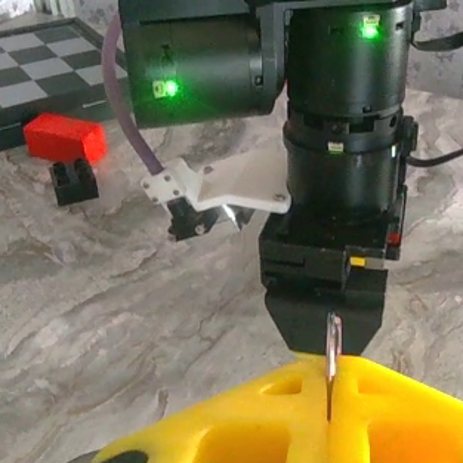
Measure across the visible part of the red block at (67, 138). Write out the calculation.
Physical size ≈ 6.7 cm
Endpoints: (25, 137), (103, 140)
Apparent size = √((103 − 25)² + (140 − 137)²) = 78 px
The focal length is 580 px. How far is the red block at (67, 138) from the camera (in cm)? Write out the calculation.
Depth = focal length × physical size / apparent size = 580 × 6.7 / 78 = 49.8 cm
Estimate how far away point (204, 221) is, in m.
0.310
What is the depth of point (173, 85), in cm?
22.4
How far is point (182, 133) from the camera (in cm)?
56.3
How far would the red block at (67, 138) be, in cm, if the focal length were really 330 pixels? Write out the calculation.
Depth = focal length × physical size / apparent size = 330 × 6.7 / 78 = 28.3 cm
